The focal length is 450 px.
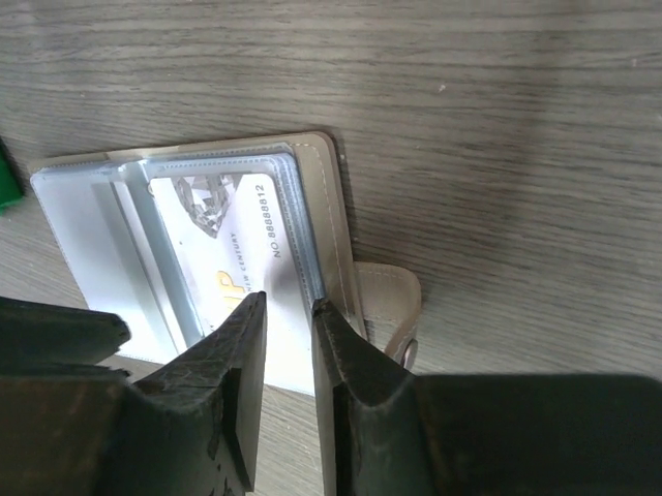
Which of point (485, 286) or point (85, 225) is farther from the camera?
point (85, 225)

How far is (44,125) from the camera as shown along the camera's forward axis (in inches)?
7.37

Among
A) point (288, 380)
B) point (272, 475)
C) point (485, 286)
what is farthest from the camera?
point (272, 475)

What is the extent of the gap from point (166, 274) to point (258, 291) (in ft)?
0.145

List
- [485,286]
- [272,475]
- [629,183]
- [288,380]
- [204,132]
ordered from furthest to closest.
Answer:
1. [272,475]
2. [288,380]
3. [204,132]
4. [485,286]
5. [629,183]

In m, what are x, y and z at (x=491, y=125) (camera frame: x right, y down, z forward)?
(0.037, -0.028, 0.106)

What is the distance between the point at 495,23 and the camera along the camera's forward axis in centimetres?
9.6

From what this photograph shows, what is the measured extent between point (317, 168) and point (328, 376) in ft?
0.215

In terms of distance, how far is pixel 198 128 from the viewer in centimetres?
14.7

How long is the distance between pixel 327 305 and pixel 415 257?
0.029 meters

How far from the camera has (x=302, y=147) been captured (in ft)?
0.423

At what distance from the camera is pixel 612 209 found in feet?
0.336

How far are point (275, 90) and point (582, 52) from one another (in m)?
0.075

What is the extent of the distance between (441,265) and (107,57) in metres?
0.133

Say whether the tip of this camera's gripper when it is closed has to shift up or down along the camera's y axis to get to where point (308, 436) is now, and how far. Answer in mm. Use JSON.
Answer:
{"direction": "down", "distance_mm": 66}

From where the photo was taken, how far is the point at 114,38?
0.479ft

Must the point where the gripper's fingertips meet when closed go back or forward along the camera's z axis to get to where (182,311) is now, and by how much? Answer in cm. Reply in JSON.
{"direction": "forward", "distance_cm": 3.3}

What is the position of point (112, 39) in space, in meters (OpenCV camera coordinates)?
(-0.075, -0.071, 0.147)

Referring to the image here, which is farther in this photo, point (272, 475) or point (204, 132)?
point (272, 475)

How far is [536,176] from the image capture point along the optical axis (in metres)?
0.107

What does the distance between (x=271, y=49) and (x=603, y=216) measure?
92mm

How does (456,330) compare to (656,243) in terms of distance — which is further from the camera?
(456,330)

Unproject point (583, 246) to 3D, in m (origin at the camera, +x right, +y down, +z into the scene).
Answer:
(0.059, 0.000, 0.109)

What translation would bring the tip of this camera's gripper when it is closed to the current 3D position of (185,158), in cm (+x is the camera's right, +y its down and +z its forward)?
(-3.5, -5.0, 0.1)

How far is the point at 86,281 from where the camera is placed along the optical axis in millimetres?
201

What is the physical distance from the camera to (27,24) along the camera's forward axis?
6.41 inches

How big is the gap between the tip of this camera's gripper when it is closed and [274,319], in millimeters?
13
